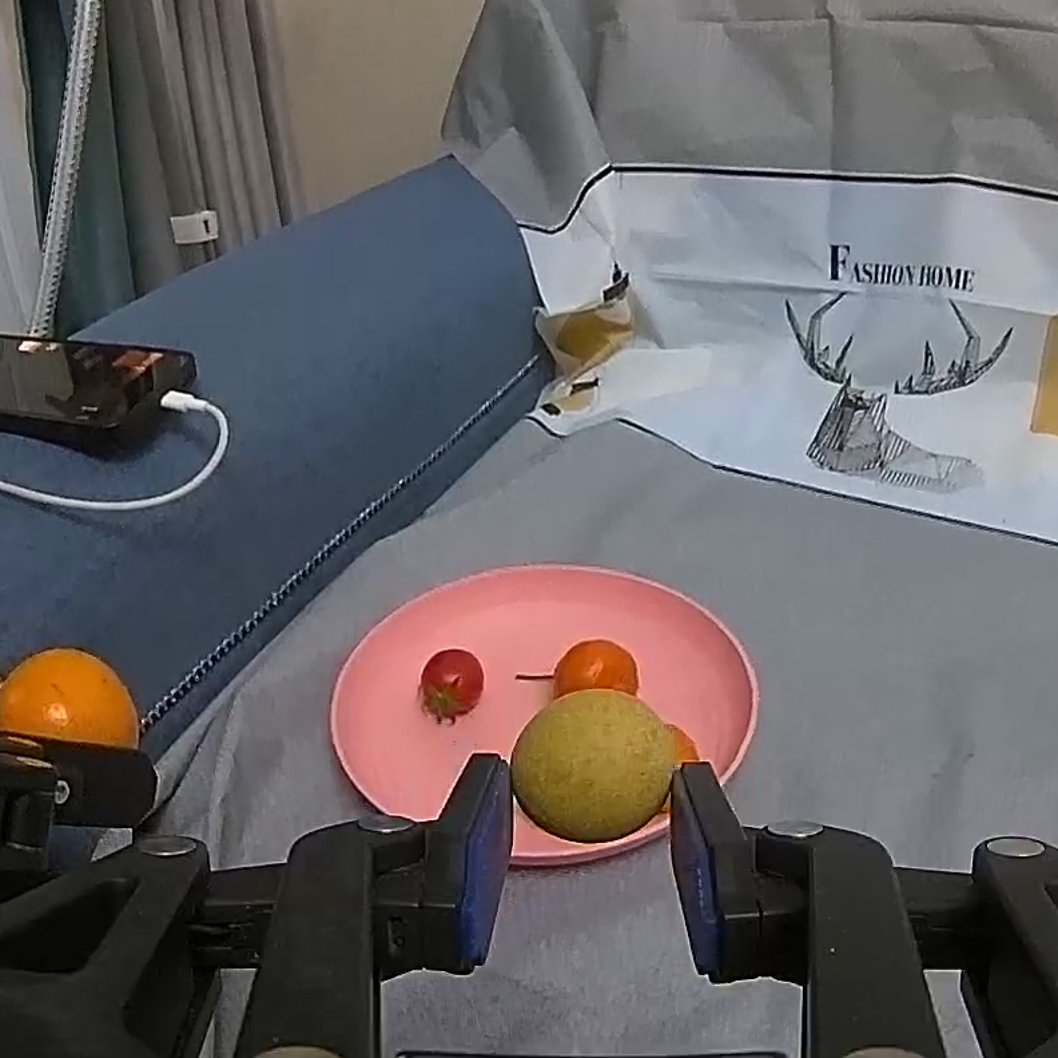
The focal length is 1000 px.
Teleop here, how wide is the yellow-green fruit seen at (599, 754) so I can set the jaws? Answer in cm.
Answer:
2.4 cm.
Is the yellow-green fruit seen at (599, 754) or the plate seen at (517, 615) the nearer one?
Answer:
The yellow-green fruit.
What distance separates the cherry tomato seen at (450, 688) from the camera? Answer in cm.
Answer:
47.2 cm.
How far is the plate seen at (517, 615) located from the yellow-green fruit seen at (599, 754)? Answer in cm.
Answer:
39.6 cm.
